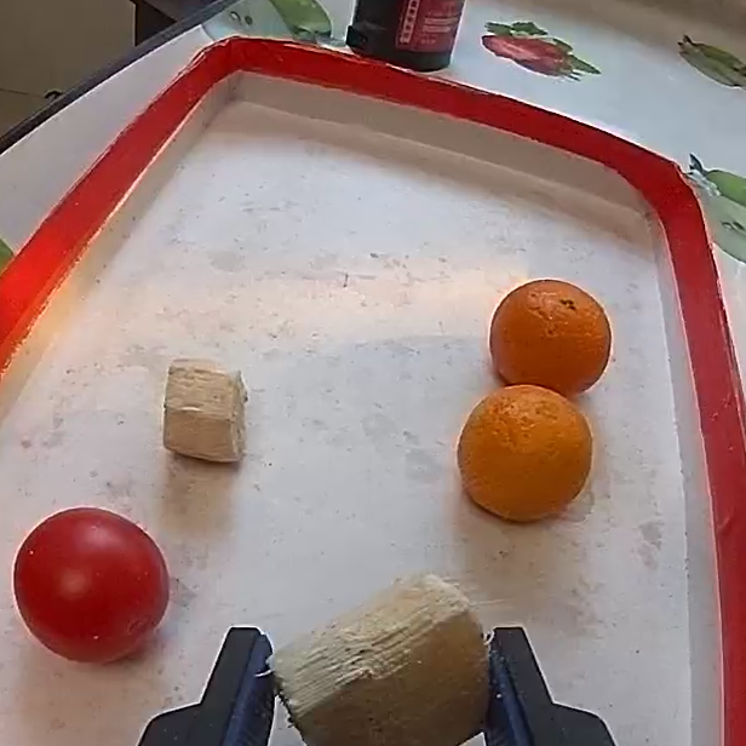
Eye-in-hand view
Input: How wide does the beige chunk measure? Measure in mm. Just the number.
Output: 20
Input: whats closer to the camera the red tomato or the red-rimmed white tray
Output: red tomato
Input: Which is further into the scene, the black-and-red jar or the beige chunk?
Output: black-and-red jar
